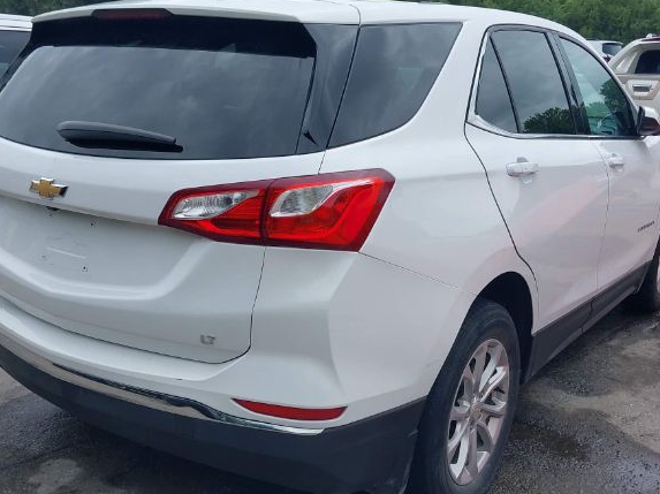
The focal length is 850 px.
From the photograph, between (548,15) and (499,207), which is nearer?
(499,207)

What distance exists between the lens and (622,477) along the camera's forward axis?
3.40 m

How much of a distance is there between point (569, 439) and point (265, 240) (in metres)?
2.04

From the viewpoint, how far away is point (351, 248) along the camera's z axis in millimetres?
2354

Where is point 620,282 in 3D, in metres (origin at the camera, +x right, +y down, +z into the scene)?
(1.52, 0.19, 4.49)

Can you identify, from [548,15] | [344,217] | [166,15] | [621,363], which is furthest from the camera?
[548,15]

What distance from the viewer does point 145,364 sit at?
251cm

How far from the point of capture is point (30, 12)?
1571 inches

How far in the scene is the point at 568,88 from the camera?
398 cm

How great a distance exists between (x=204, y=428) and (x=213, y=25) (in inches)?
49.6

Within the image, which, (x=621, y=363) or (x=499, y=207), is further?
(x=621, y=363)

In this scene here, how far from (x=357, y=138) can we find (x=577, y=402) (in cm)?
224

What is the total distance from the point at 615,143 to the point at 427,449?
7.35ft

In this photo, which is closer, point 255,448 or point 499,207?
point 255,448

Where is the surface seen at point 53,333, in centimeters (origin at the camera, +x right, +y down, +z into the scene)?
(-89, 28, 274)

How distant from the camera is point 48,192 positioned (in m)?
2.65

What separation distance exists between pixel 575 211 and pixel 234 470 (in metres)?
1.92

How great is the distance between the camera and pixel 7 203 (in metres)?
2.90

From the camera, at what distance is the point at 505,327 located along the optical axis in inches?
122

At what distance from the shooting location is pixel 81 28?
3.05 meters

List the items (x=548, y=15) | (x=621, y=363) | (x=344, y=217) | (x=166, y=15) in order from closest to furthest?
(x=344, y=217) → (x=166, y=15) → (x=621, y=363) → (x=548, y=15)

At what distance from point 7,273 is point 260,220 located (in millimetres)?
1064

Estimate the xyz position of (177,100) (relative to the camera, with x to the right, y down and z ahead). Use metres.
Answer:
(-0.47, -0.45, 2.59)
